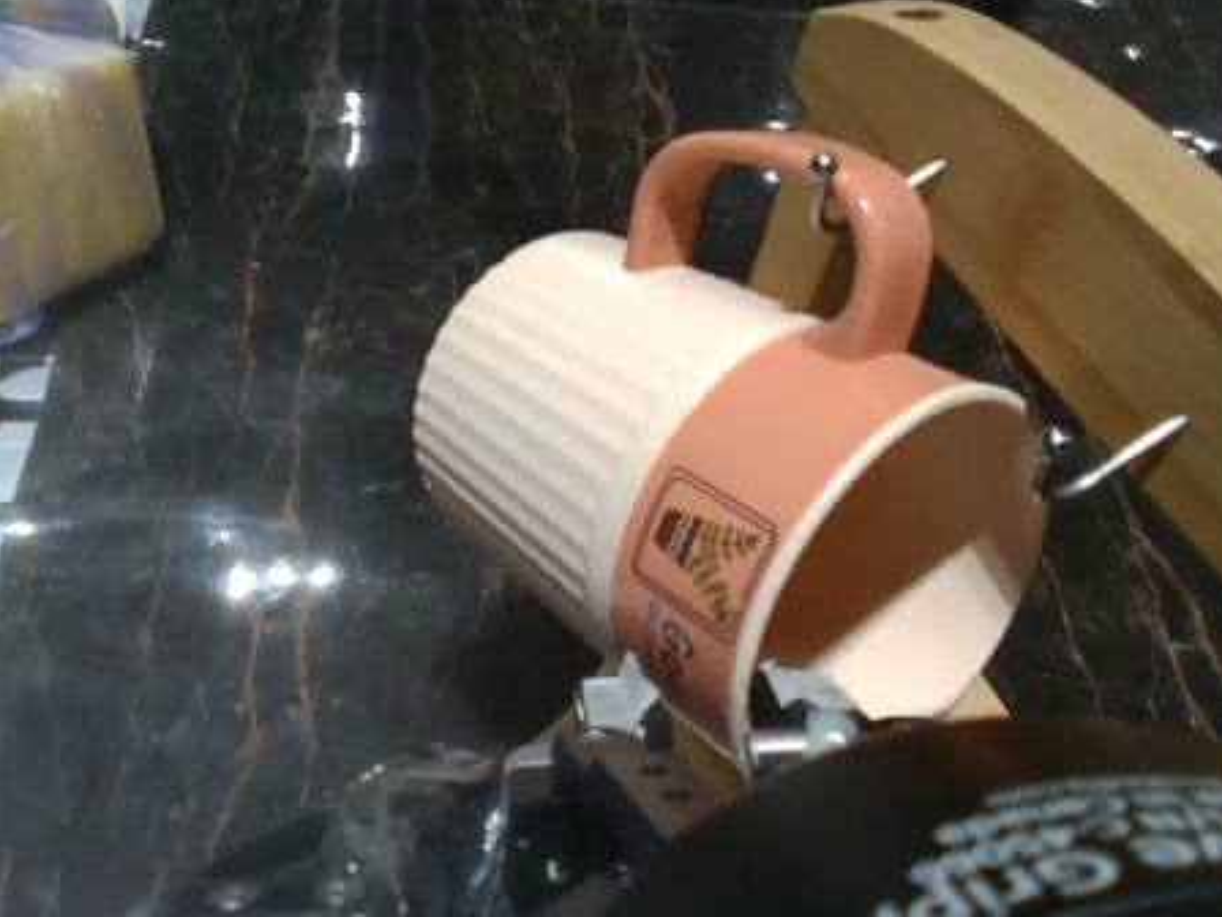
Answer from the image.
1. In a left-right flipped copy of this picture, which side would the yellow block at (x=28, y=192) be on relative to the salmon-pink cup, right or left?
right
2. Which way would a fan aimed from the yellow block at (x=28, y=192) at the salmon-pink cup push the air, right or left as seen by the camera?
right
